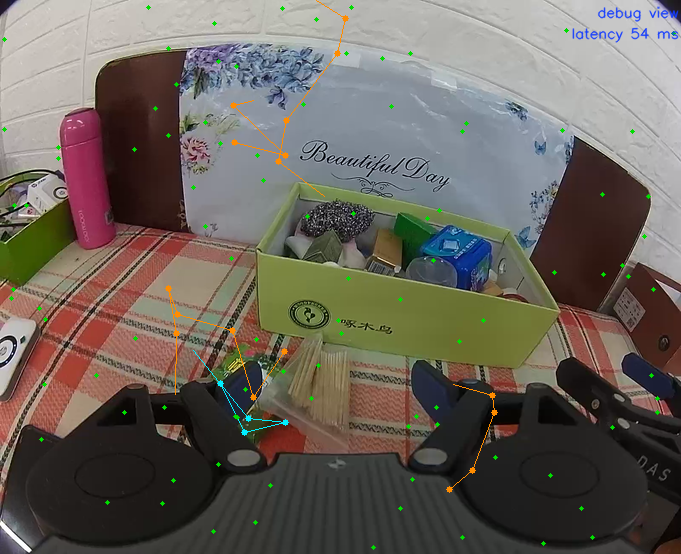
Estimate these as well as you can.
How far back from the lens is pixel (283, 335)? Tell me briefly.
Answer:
Pixel (283, 335) sits about 29 cm away.
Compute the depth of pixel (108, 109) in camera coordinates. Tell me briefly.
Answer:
Looks like 31 cm.
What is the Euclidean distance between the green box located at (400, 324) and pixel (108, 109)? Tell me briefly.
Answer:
47 cm
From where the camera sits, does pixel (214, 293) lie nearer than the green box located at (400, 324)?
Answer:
No.
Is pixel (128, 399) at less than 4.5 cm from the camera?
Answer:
No.
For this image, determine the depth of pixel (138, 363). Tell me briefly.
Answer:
It's about 24 cm away.
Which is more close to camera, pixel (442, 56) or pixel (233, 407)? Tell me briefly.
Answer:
Pixel (233, 407) is in front.
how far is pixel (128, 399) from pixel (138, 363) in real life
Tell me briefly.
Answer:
Roughly 20 cm in a straight line.
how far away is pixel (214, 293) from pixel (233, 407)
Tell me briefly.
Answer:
That's roughly 24 cm.
